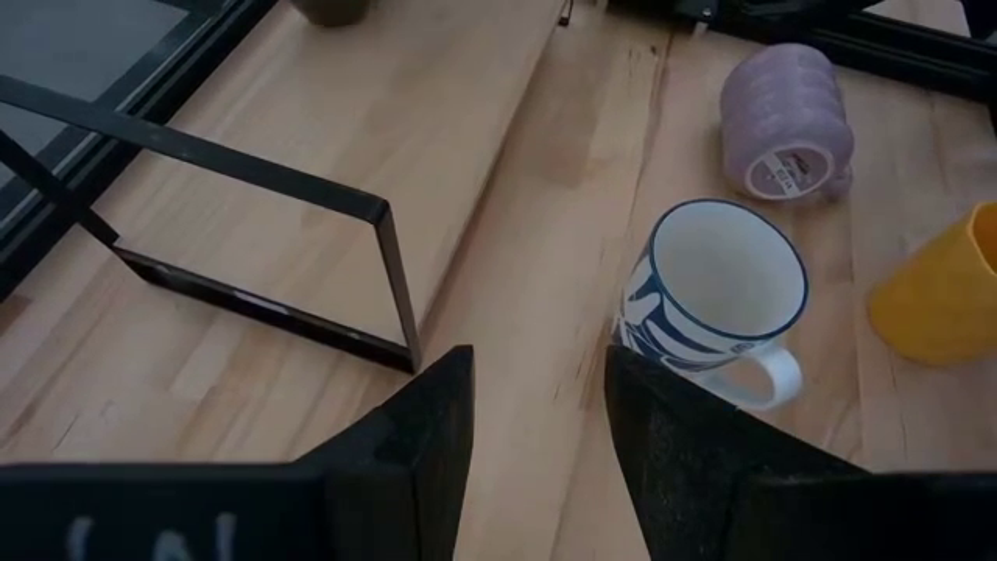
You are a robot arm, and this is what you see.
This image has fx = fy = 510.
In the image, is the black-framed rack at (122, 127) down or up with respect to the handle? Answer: Up.
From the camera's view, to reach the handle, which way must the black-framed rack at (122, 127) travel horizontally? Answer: Right.
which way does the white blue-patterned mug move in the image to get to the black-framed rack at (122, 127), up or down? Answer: Up.
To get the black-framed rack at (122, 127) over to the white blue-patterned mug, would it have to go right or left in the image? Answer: Right.
